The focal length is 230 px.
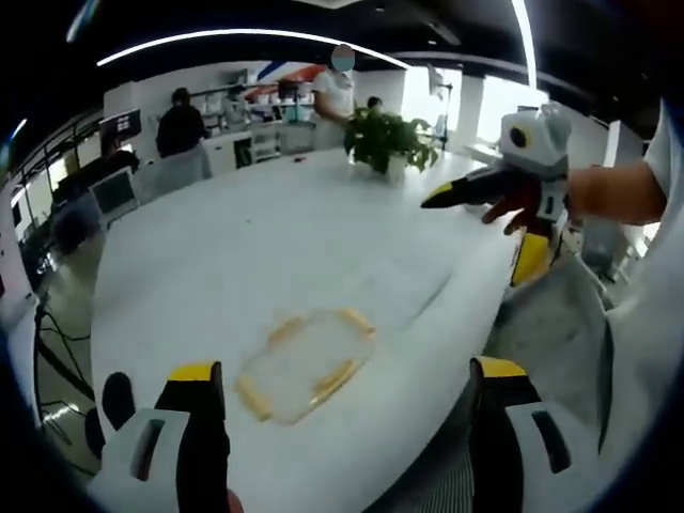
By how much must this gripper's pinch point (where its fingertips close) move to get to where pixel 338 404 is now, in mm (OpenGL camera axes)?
(-9, -126, -105)

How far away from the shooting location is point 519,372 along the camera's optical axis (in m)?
0.071

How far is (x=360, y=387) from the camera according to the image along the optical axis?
9.79 inches

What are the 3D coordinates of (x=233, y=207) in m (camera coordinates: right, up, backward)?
(-0.355, 0.152, -0.630)

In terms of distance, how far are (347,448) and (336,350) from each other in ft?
0.451

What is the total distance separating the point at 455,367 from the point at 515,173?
0.267 meters

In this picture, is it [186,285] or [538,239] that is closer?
[538,239]

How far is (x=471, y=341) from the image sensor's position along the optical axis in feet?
0.982

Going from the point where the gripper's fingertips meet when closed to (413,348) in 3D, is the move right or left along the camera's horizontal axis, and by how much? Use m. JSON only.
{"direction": "right", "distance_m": 0.095}

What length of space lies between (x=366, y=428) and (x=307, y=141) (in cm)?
314.2

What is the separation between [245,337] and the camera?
29.3 cm

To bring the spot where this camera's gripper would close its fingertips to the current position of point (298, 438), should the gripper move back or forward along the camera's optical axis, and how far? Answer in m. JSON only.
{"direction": "forward", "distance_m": 0.065}

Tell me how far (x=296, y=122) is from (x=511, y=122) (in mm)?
3060

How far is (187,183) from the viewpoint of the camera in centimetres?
93.9

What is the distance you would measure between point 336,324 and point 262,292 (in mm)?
142

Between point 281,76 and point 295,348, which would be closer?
point 295,348

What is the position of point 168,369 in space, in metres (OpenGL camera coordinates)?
(-0.264, -0.165, -0.223)

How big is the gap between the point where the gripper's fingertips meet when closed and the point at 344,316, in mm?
218

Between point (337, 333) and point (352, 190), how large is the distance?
1.831 feet

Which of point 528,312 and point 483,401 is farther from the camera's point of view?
point 528,312

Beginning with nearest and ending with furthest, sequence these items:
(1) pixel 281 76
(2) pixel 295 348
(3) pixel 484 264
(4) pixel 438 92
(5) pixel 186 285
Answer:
1. (2) pixel 295 348
2. (5) pixel 186 285
3. (3) pixel 484 264
4. (4) pixel 438 92
5. (1) pixel 281 76

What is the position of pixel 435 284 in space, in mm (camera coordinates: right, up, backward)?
(165, -53, -403)

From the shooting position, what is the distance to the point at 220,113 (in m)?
3.100

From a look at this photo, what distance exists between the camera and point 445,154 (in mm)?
1609

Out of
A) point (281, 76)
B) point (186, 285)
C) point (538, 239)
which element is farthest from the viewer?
point (281, 76)

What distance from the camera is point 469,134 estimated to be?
430.5 centimetres

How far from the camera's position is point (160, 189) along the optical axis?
32.50 inches
